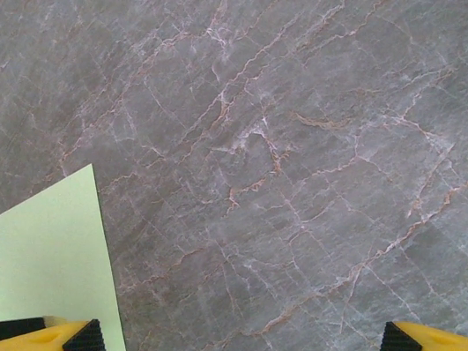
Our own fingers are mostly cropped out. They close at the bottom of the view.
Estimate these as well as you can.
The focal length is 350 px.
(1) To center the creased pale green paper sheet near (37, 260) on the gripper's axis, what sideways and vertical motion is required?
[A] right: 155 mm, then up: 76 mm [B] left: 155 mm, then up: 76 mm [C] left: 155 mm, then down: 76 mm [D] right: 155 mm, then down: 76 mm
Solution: [C] left: 155 mm, then down: 76 mm
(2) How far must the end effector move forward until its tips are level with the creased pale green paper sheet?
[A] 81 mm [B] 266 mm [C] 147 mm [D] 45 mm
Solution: [C] 147 mm
